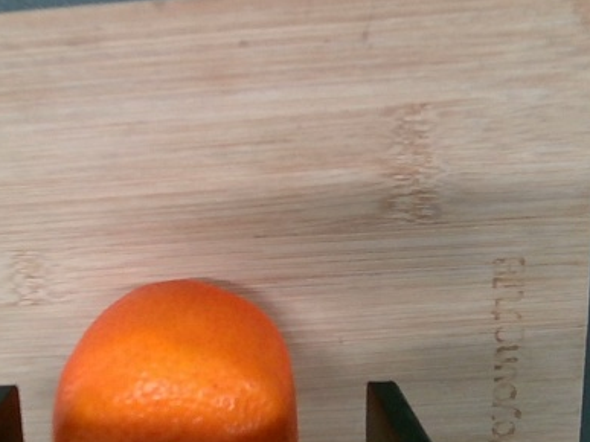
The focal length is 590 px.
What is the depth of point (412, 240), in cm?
18.3
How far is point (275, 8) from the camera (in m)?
0.171
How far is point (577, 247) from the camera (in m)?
0.183
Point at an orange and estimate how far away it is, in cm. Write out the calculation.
Position in the image: (176, 409)
Opposite edges: (54, 416), (296, 416)
Size in pixels = 296 - 54 = 242 px
Physical size ≈ 6.2 cm
Depth = focal length × physical size / size in pixels = 590 × 6.2 / 242 = 15.1 cm
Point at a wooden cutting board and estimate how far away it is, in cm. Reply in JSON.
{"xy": [366, 157], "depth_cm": 17.9}
